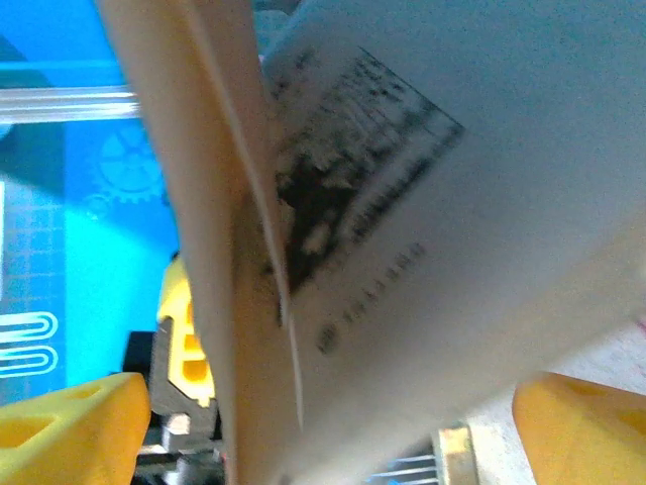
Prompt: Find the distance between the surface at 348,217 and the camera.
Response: About 89mm

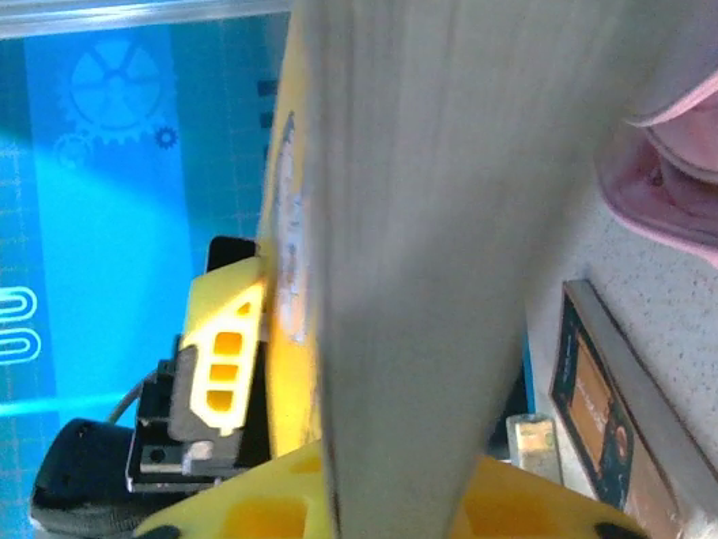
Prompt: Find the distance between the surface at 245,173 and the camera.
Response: About 697mm

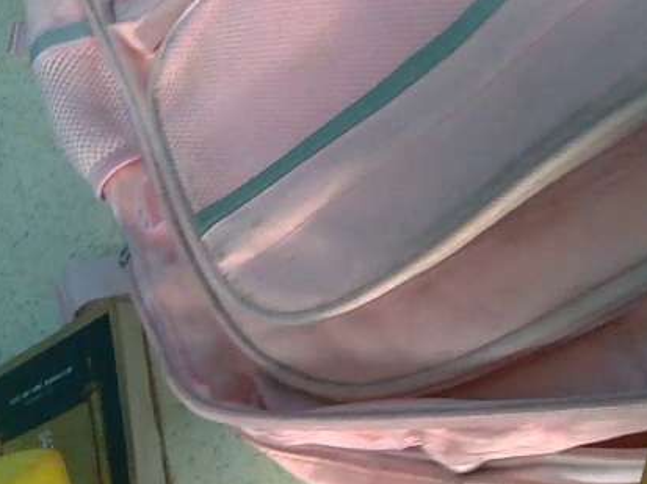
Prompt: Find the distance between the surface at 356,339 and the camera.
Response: About 194mm

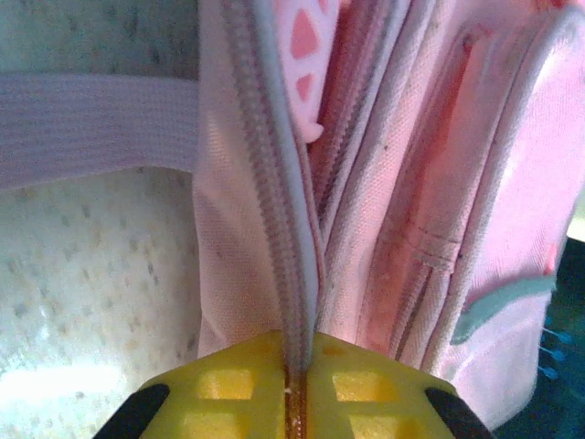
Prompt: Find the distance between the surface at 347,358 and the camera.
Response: About 74mm

